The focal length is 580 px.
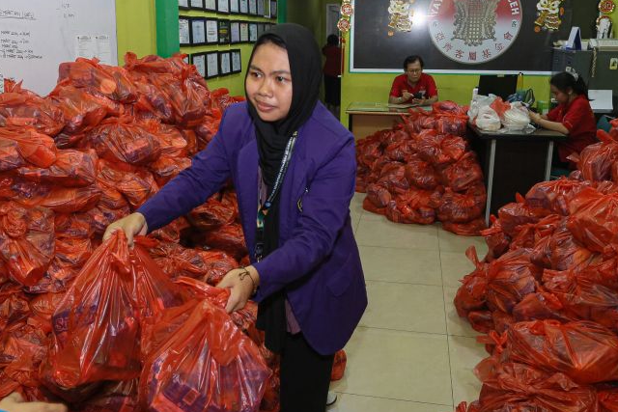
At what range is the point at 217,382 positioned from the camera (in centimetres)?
119

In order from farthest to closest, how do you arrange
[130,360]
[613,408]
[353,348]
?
[353,348] > [613,408] > [130,360]

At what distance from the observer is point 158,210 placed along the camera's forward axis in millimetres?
1675

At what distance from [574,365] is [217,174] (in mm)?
1350

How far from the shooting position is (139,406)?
1.60 metres

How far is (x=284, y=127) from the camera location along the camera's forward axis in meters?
1.61

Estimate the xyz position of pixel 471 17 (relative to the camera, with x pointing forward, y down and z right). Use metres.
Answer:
(7.06, -2.30, 1.98)

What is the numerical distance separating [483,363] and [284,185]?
1.32m

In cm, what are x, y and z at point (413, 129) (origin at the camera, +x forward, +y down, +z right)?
(536, -71, 96)

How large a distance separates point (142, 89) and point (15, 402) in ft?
7.05

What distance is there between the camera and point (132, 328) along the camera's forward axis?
134 cm

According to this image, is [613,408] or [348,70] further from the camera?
[348,70]

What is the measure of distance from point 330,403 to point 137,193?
1.23m

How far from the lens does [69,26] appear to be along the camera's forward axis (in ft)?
10.7

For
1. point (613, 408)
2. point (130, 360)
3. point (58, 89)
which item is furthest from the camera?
point (58, 89)

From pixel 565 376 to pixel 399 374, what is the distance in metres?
0.93

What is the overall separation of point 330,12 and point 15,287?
1153 cm

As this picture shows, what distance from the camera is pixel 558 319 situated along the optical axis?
226 cm

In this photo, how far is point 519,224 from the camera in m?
3.38

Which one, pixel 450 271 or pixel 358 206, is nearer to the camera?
pixel 450 271

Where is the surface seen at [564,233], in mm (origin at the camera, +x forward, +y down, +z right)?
(2673, 125, 1159)

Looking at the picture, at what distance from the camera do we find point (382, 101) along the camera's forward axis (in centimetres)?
749

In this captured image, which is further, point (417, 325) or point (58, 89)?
point (417, 325)
